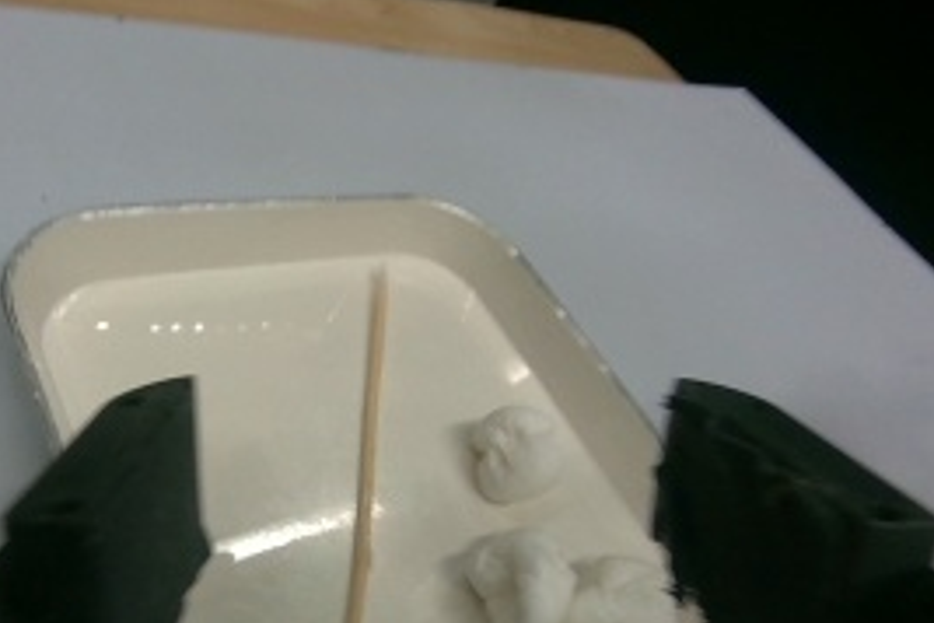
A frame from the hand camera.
[request] Do you know how wide the white marshmallow located at (512, 439) is in centimetres?
[reply] 2.1
[request] distance from camera to the white marshmallow located at (512, 439) in centimetres?
[reply] 19.3
[request] Measure the straight-line distance from the white tray located at (208, 292) to the white marshmallow located at (512, 439). [centimetres]
[reply] 8.9
[request] Give the depth of the white tray relative to the camera. [centimetres]
[reply] 20.3
